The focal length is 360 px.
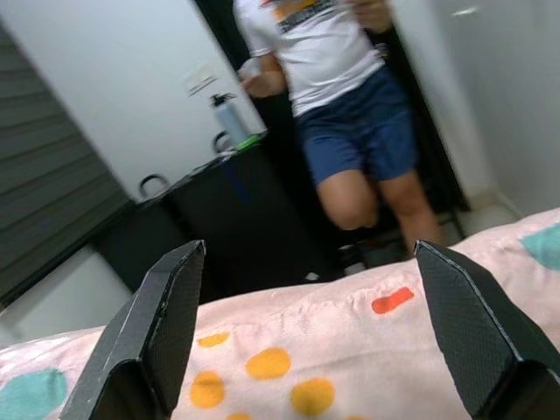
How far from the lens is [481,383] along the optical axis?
7.5 cm

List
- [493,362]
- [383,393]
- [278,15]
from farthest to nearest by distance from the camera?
[278,15] > [383,393] > [493,362]

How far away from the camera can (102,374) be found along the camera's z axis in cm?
6.3

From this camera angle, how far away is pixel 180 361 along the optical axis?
8.4 cm

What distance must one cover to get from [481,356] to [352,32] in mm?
1104

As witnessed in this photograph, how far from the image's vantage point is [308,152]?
109.1 centimetres

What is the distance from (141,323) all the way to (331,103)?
3.456 feet

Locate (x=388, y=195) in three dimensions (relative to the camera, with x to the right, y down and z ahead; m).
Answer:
(0.320, -0.028, 1.065)

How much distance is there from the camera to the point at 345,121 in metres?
1.051

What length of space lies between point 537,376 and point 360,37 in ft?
3.694

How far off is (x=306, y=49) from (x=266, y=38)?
0.426 ft

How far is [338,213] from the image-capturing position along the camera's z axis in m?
0.992

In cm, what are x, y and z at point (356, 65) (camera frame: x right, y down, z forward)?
(21.8, -40.8, 103.8)

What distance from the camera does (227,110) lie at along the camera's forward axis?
132.8cm

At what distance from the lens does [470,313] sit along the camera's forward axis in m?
0.082

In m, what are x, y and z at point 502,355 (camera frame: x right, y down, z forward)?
(0.042, 0.029, 0.068)

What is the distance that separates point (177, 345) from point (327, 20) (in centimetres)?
109.9

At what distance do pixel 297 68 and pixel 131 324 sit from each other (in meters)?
1.100

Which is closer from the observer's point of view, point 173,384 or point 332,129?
point 173,384

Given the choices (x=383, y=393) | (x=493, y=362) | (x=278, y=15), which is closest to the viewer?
(x=493, y=362)

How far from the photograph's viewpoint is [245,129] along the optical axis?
1.371 m

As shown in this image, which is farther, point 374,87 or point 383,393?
point 374,87

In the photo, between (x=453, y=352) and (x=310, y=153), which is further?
(x=310, y=153)
